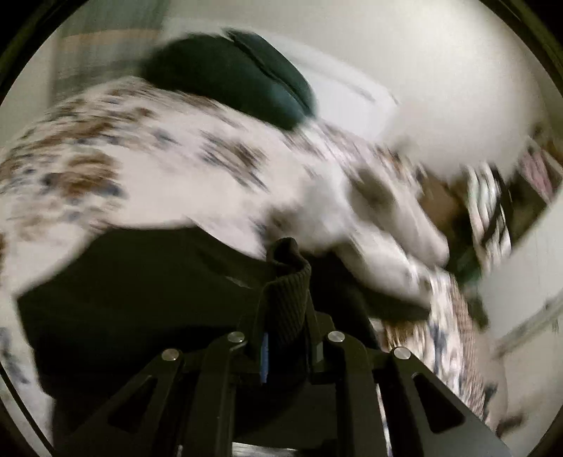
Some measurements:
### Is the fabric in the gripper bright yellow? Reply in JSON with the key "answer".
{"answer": "no"}

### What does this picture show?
A gripper holds up part of a dark piece of fabric over a surface covered in pale patterned cloth, with a dark cushion-like object behind.

### If I'm looking through this camera, how far away is the floral bedspread @ (148, 169)? Give it in inches. Leave out the unit.
14.2

### Looking at this photo, is point (208, 98) or point (404, 99) farther from where the picture was taken?
point (404, 99)

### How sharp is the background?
Blurry and out of focus.

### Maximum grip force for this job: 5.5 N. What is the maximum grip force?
The maximum grip force is 5.5 N.

### Along the optical axis, what's the offset from point (219, 149) to point (288, 55)? Give it in inches. Leave out the unit.
18.7

### how far away is point (172, 135) from the camera in this shot
Give it in inches. Leave out the unit.
18.2

